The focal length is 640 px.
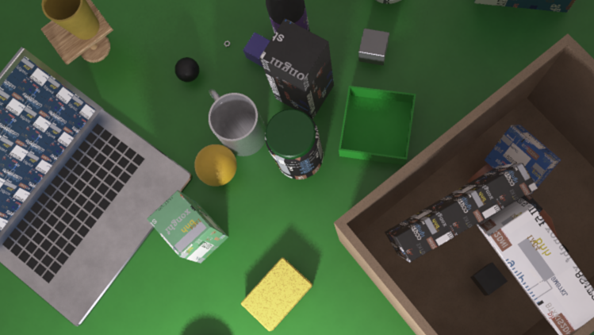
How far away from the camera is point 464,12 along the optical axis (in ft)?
3.671

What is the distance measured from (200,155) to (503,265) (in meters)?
0.513

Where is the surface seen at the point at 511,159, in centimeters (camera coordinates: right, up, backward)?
(31.6, 1.2, -95.7)

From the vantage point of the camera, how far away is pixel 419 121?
108.5 cm

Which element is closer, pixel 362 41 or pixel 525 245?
pixel 525 245

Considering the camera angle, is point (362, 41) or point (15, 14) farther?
point (15, 14)

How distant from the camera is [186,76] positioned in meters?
1.108

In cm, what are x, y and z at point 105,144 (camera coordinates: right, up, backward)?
(-33.3, 4.1, -111.9)

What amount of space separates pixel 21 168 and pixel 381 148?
601 mm

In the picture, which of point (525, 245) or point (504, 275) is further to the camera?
point (504, 275)

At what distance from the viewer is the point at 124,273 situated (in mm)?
1078

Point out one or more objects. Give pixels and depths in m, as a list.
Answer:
- tray (377,125): 1.087 m
- box (523,152): 0.942 m
- block (255,48): 1.102 m

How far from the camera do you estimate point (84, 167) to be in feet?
3.654

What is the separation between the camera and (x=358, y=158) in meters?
1.078

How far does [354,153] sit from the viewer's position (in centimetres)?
105.0

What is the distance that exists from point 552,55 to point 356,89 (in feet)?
1.043

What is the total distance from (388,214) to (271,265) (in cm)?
20.9

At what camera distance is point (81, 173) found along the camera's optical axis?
1.111 metres
